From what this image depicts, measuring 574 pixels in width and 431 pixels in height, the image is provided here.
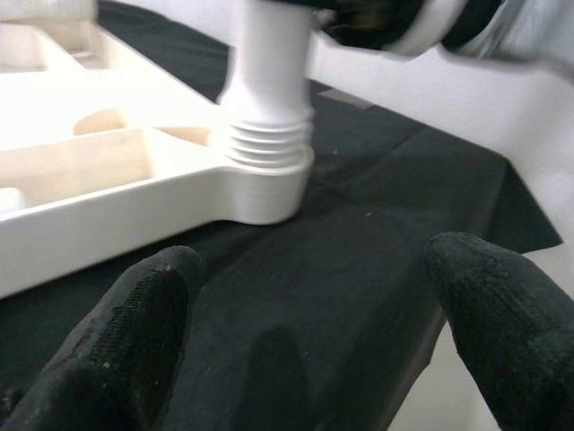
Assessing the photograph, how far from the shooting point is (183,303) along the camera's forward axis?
3.36 inches

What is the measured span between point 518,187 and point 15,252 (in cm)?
41.1

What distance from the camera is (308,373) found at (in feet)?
0.48

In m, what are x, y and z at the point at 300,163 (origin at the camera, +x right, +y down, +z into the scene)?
(0.005, -0.029, 0.198)

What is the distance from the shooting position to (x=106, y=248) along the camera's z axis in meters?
0.16

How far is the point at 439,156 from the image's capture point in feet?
1.12

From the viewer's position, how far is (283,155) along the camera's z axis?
188mm

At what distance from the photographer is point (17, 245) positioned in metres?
0.14

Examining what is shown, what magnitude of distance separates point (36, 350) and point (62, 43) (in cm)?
34.5

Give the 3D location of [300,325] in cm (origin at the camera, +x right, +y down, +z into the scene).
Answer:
(0.4, 4.9, 16.2)

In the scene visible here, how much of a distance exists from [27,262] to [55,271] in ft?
0.04

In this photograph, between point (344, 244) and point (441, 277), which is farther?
point (344, 244)

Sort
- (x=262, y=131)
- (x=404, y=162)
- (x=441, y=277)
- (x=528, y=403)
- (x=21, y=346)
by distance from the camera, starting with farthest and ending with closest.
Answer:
(x=404, y=162) > (x=262, y=131) > (x=21, y=346) > (x=441, y=277) > (x=528, y=403)

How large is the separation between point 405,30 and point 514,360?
0.14 m

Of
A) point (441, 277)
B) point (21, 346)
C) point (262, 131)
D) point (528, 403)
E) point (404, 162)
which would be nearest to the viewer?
point (528, 403)

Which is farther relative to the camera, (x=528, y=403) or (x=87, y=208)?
(x=87, y=208)

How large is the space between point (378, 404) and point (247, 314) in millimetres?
67

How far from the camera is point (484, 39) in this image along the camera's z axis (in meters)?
0.18

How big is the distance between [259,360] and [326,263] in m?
0.07

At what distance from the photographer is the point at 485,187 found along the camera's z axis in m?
0.31

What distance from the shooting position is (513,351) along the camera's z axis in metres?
0.07

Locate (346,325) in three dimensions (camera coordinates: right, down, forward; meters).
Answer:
(0.026, 0.051, 0.169)
